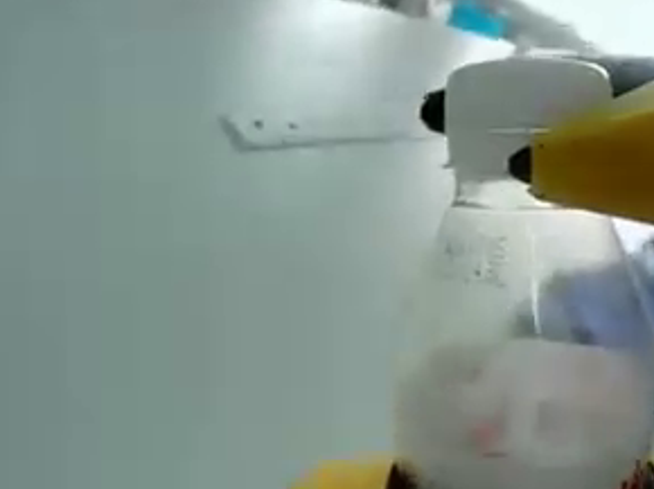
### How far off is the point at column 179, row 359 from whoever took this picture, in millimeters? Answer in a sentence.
The range from the camera to the point at column 179, row 359 is 214 mm.

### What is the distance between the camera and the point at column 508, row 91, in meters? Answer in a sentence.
In camera coordinates, the point at column 508, row 91 has a depth of 0.084 m.

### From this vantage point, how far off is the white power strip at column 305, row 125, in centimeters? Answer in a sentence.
Along the camera's viewing axis, the white power strip at column 305, row 125 is 43.9 cm out.

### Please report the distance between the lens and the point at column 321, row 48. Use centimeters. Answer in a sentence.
In this image, the depth of the point at column 321, row 48 is roughly 64.9 cm.

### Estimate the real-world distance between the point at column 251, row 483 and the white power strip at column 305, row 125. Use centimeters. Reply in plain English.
Straight-line distance, the point at column 251, row 483 to the white power strip at column 305, row 125: 33.1 cm.

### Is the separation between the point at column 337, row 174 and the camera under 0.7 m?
Yes.

